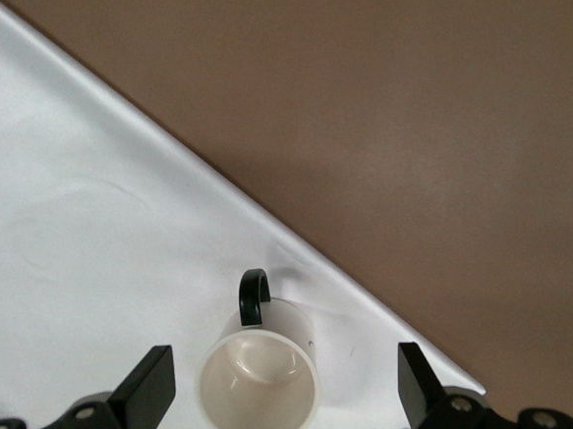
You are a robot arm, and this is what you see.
Q1. Need to align with the white ceramic mug: what's my horizontal and vertical correction?
(A) 1.5 inches to the right, 5.1 inches down
(B) 1.5 inches to the left, 5.1 inches down
(C) 1.5 inches to the right, 5.1 inches up
(D) 1.5 inches to the left, 5.1 inches up
A1. B

Q2. The handle closer than 3 inches to the fingertips?
(A) No
(B) Yes
A2. A

Q3. Along the gripper's pointing direction, would the white ceramic mug lie beyond a 16 inches advance?
(A) No
(B) Yes
A3. A

